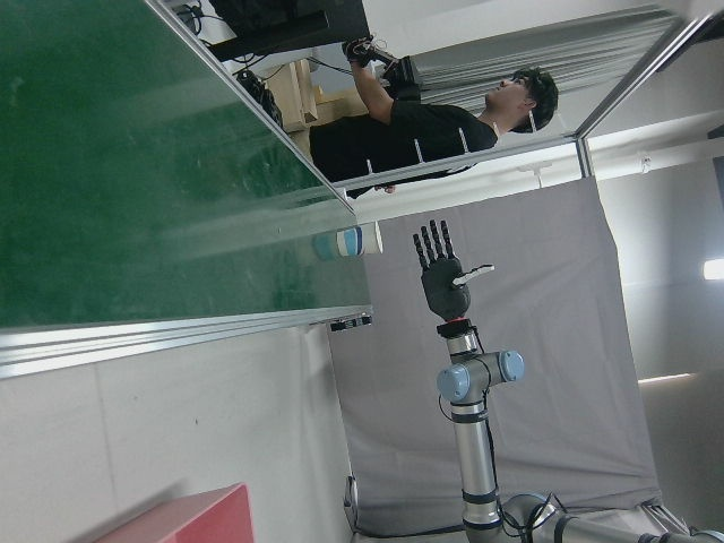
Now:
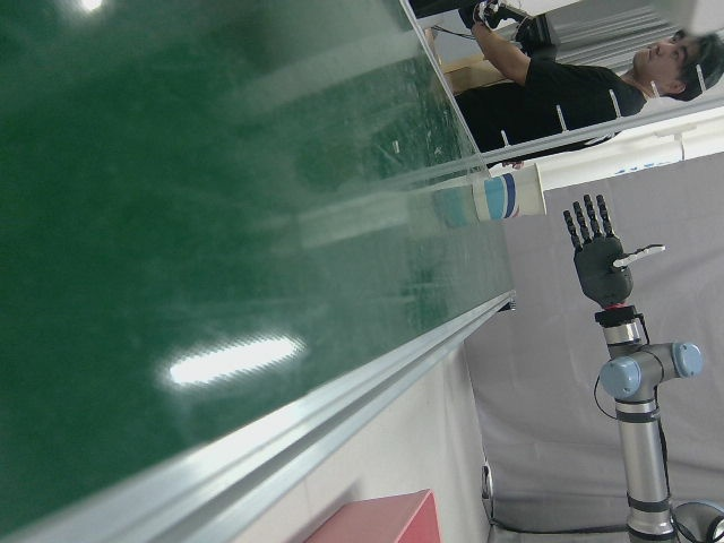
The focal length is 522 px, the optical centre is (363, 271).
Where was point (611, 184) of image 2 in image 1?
[460, 211]
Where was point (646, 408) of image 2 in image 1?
[475, 410]
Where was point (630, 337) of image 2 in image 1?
[468, 347]
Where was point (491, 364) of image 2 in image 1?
[356, 378]
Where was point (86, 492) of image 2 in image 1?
out of view
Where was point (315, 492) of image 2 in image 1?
[124, 489]
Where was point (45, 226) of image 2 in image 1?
out of view
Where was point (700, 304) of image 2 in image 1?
[534, 319]
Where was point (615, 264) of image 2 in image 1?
[455, 282]
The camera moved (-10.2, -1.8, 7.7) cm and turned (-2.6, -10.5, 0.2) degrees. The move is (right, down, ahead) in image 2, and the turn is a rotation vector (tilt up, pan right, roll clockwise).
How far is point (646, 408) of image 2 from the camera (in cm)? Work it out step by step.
Match in image 1: (475, 410)
Lens distortion: small
Corrected for the turn = (475, 410) rotated by (2.6, 10.5, -0.2) degrees = (579, 392)
Shift in x = 579 - 646 = -67 px
Pixels from centre = 579 - 363 = 216 px
Depth = (focal length * move right - pixels from centre * move ahead) / shift = (522 * (-10.2) - 216 * 7.7) / (-67) = (-5324.4 - 1663.2) / (-67) = -6987.6 / (-67) = 104.3 cm
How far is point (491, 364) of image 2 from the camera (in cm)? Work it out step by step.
Match in image 1: (356, 378)
Lens distortion: small
Corrected for the turn = (356, 378) rotated by (2.6, 10.5, -0.2) degrees = (453, 355)
Shift in x = 453 - 491 = -38 px
Pixels from centre = 453 - 363 = 90 px
Depth = (focal length * move right - pixels from centre * move ahead) / shift = (522 * (-10.2) - 90 * 7.7) / (-38) = (-5324.4 - 693) / (-38) = -6017.4 / (-38) = 158.4 cm
